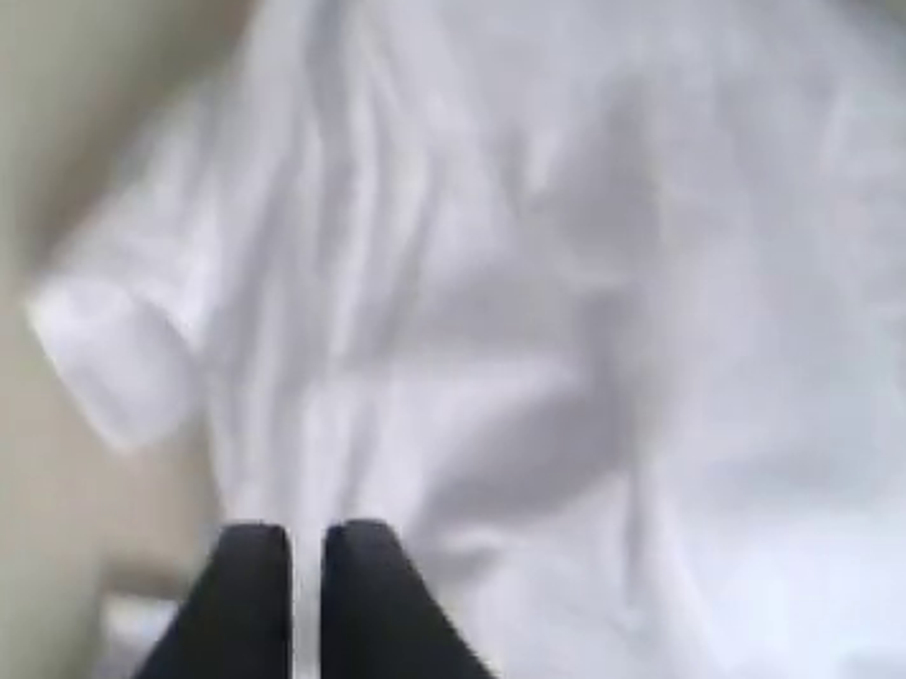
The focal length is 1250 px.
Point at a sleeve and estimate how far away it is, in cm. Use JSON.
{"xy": [123, 308], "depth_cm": 32.8}
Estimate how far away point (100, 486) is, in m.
0.342
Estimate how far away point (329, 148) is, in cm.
32.5
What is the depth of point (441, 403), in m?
0.306
